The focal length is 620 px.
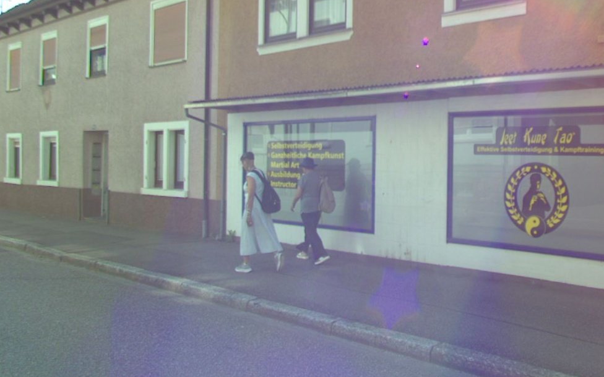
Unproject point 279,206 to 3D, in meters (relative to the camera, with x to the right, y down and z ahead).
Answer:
(-0.28, 0.22, 8.45)

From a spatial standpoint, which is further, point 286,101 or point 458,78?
point 286,101

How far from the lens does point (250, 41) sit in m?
11.2

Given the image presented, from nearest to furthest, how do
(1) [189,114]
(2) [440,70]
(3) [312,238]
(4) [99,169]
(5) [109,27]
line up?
(2) [440,70]
(3) [312,238]
(1) [189,114]
(5) [109,27]
(4) [99,169]

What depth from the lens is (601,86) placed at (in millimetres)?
6563

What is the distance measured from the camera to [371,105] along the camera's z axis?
9067 millimetres

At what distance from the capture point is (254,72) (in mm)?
11134

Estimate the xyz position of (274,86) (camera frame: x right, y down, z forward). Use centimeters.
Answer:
(-46, -172, 1075)

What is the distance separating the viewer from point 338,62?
9.59 meters

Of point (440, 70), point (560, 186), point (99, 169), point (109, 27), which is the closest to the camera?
point (560, 186)

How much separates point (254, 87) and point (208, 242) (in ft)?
9.56

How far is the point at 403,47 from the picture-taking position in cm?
859

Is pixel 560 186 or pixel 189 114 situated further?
pixel 189 114

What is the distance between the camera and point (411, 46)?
855 cm

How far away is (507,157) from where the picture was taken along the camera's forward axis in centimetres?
753

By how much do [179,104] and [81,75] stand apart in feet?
15.1

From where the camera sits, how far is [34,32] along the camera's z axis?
18.4 meters

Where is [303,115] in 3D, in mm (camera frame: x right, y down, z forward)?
(43, -1177, 10177)

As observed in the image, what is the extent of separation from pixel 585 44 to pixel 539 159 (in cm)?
141

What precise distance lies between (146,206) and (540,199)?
9092 mm

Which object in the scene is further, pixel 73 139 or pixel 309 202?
pixel 73 139

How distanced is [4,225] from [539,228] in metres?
13.7

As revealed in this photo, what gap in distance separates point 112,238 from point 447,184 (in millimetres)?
7828
